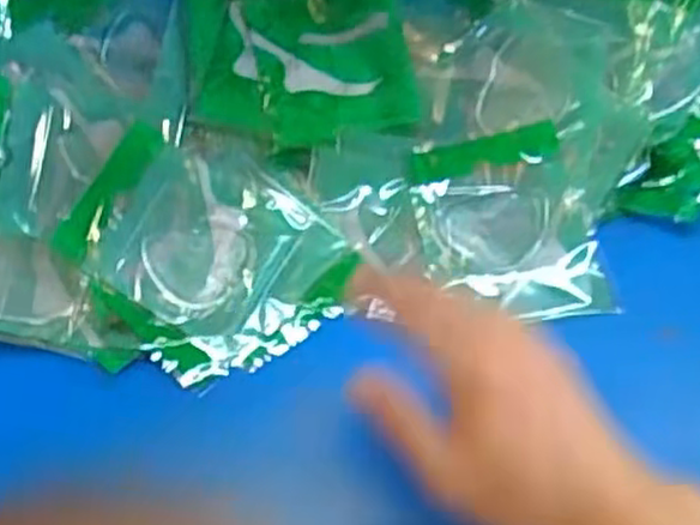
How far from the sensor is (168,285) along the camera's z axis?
0.525 meters

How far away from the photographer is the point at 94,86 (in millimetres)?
553

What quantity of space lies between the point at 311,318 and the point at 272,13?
20.8 centimetres

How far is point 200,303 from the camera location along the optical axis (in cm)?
52.4

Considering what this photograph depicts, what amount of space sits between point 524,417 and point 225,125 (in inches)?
11.39

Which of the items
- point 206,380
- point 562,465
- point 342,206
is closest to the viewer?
point 562,465

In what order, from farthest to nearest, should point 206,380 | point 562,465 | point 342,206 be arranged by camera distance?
point 342,206 > point 206,380 > point 562,465

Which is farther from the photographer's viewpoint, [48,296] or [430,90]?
[430,90]

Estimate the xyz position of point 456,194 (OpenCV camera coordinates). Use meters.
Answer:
(0.069, -0.044, 0.564)

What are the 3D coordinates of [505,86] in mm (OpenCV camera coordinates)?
(102, -115, 574)

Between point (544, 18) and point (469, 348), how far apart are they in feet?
0.950

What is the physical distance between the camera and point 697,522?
0.357m

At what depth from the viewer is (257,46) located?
572mm

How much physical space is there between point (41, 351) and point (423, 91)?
296mm

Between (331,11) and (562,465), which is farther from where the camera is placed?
(331,11)

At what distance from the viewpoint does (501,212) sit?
560mm

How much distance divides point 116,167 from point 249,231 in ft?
0.313

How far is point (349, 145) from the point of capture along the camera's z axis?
56.8cm

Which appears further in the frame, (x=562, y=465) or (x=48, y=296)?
(x=48, y=296)

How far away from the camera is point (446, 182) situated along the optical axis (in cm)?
56.6

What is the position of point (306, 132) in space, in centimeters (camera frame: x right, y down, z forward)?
(-2.9, -8.5, 56.6)

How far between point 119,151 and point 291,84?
0.121m

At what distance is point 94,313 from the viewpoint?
0.517 m
